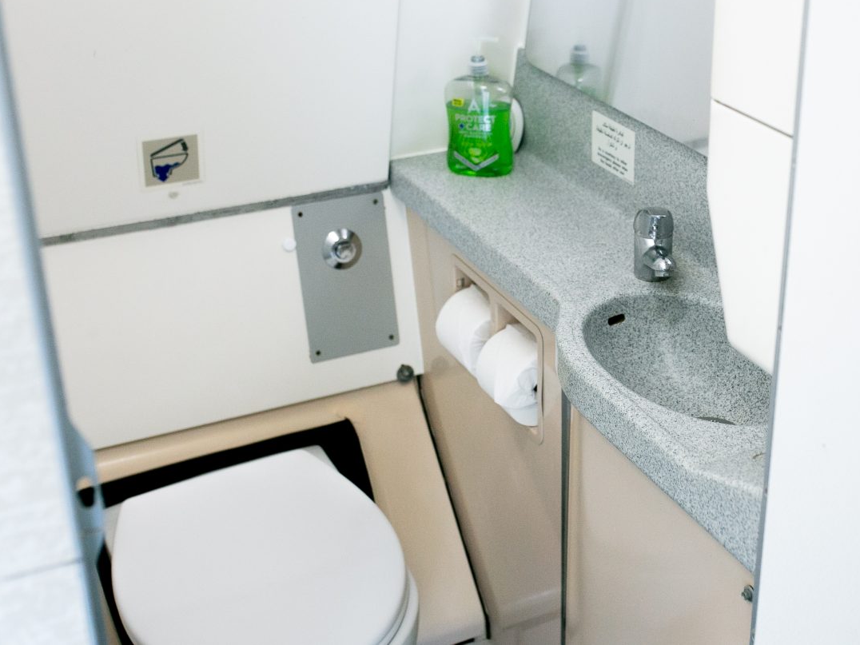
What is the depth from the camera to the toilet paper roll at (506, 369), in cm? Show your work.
Edges: (512, 324), (512, 414)
Actual size across the view ≈ 12.6 cm
Apparent size = 414 − 324 = 90 px
Focal length ≈ 1150 px
Depth = focal length × actual size / apparent size = 1150 × 12.6 / 90 = 161.0 cm
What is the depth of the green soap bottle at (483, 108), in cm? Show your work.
Edges: (478, 54), (479, 177)
Actual size across the view ≈ 20.1 cm
Apparent size = √((479 − 478)² + (177 − 54)²) = 123 px
Depth = focal length × actual size / apparent size = 1150 × 20.1 / 123 = 187.9 cm
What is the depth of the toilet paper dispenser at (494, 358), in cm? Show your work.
Edges: (437, 314), (541, 418)
Actual size across the view ≈ 21.2 cm
Apparent size = √((541 − 437)² + (418 − 314)²) = 147 px
Depth = focal length × actual size / apparent size = 1150 × 21.2 / 147 = 165.9 cm
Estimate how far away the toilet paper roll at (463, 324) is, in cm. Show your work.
Edges: (473, 284), (473, 375)
Actual size across the view ≈ 13.9 cm
Apparent size = 375 − 284 = 91 px
Depth = focal length × actual size / apparent size = 1150 × 13.9 / 91 = 175.7 cm
